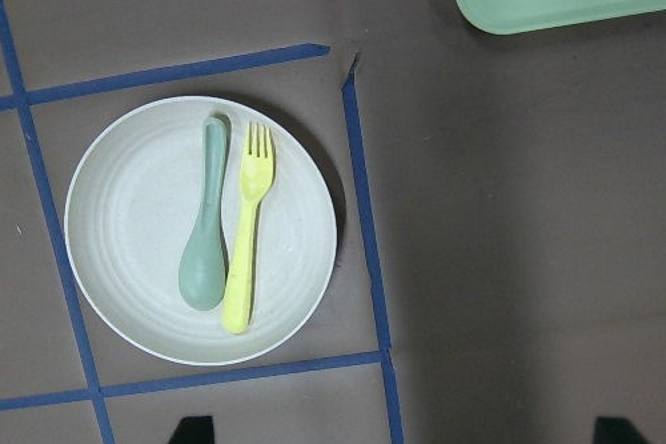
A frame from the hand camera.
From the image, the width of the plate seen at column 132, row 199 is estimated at 20.1 cm.
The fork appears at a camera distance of 44.9 cm.
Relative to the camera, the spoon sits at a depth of 47.0 cm.
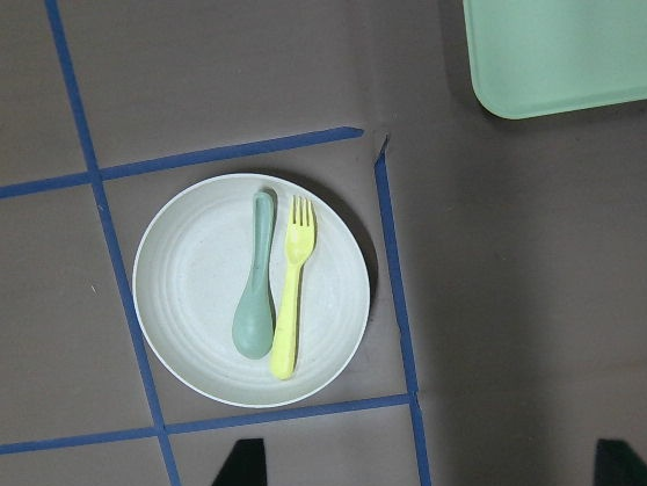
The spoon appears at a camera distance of 46.9 cm.
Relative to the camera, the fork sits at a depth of 44.8 cm.
